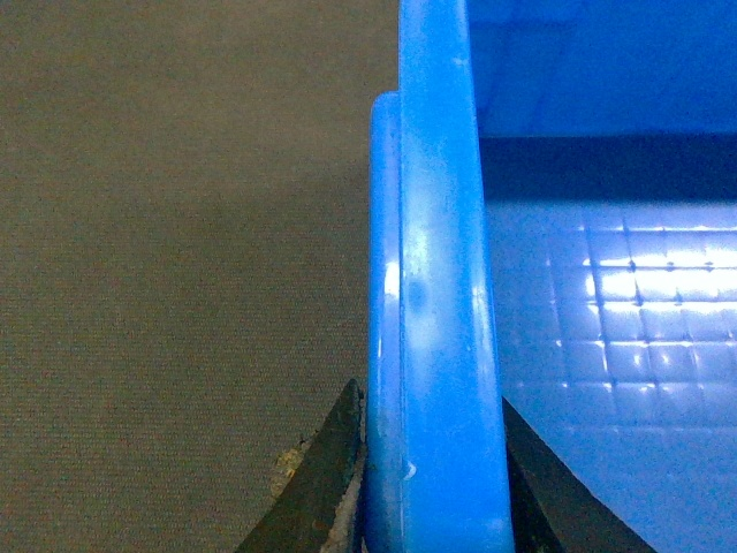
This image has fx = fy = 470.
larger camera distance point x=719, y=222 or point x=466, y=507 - Point x=719, y=222.
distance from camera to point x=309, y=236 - 276 millimeters.
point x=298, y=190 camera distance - 291 millimeters.
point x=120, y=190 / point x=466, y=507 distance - 304 millimeters.
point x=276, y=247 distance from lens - 273 millimeters.
